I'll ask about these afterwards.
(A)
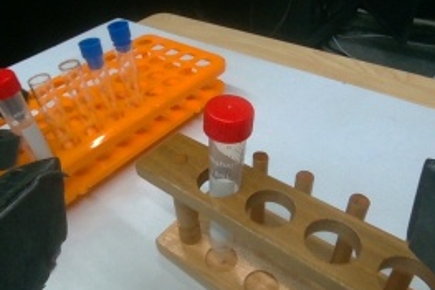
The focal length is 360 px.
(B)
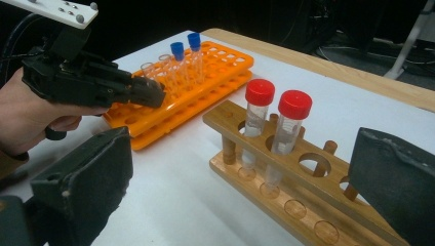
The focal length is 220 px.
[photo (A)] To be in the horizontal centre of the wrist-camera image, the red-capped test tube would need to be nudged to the right.
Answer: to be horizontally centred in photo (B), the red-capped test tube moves left.
